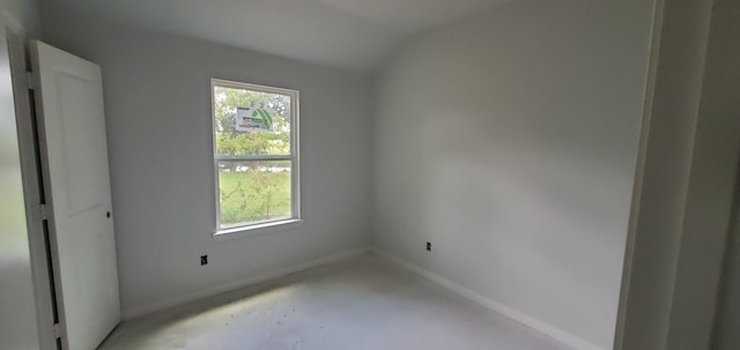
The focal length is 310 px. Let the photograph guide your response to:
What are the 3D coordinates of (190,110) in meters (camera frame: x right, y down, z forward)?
(-1.55, -0.56, 2.68)

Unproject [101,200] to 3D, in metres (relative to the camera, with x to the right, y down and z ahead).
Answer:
(-1.93, 0.18, 2.23)

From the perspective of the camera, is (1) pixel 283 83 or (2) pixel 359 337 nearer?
(2) pixel 359 337

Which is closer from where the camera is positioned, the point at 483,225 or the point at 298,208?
the point at 483,225

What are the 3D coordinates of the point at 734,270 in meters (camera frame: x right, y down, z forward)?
(0.37, 0.10, 0.32)

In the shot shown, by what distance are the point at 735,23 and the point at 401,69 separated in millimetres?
3339

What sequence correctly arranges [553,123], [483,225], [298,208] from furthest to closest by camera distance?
[298,208] > [483,225] > [553,123]

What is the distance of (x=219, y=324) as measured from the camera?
2.49m

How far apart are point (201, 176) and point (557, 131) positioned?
2968mm

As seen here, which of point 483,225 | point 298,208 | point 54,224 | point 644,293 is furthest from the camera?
point 298,208

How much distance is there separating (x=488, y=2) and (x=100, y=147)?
3146 millimetres

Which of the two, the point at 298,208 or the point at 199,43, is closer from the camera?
the point at 199,43

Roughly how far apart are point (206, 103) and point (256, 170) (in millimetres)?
777

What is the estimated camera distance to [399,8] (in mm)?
2715

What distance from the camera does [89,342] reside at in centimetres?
208

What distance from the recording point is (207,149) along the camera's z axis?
2.80 m

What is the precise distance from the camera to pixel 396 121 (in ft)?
11.8

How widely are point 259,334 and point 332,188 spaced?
174 cm

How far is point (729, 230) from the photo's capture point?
321mm

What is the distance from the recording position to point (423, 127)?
3.29 metres

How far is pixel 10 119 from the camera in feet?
3.25

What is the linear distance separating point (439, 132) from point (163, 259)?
2770 mm

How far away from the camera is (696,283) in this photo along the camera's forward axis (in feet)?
1.10
